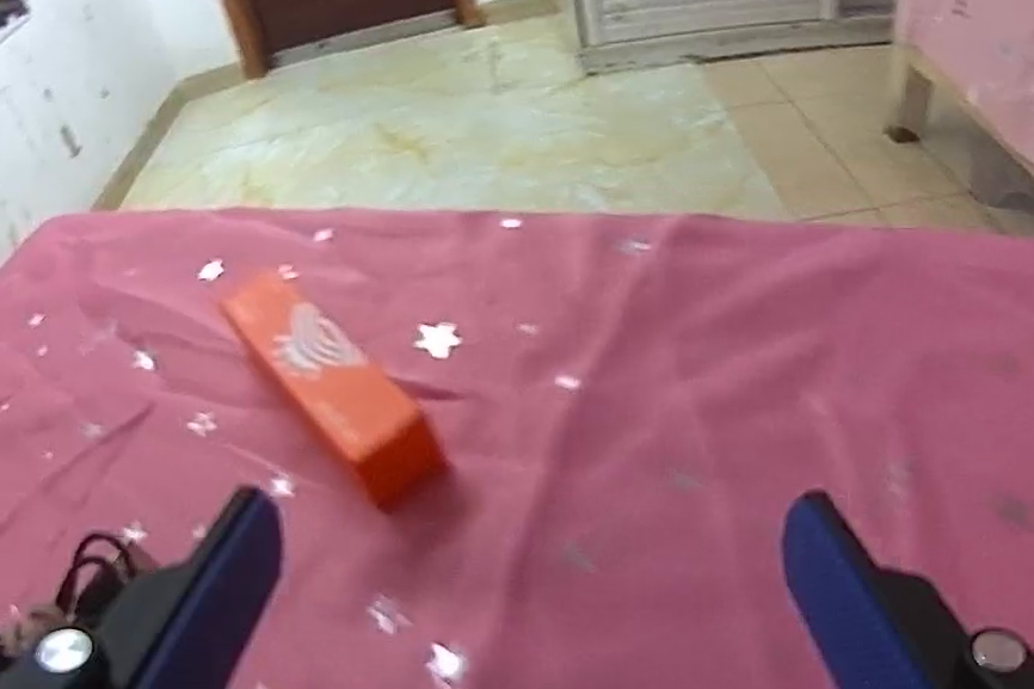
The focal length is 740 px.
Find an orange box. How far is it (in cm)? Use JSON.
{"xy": [340, 386], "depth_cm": 19.4}
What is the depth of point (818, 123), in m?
1.697
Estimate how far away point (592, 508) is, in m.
0.182
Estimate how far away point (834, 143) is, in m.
1.623
